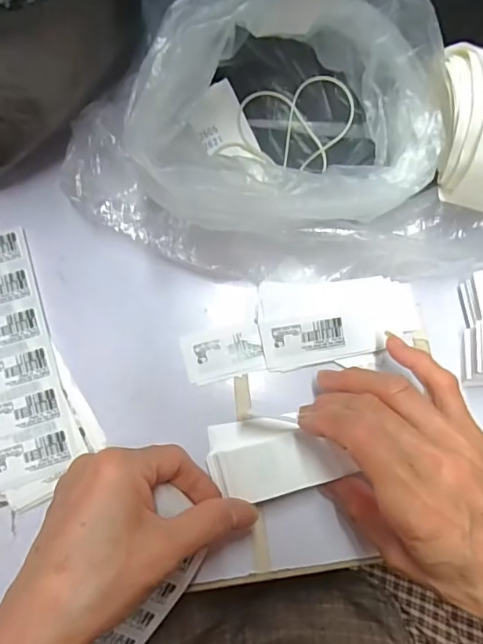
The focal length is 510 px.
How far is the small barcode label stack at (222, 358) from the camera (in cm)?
31.5
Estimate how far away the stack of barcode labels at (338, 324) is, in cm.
31.3
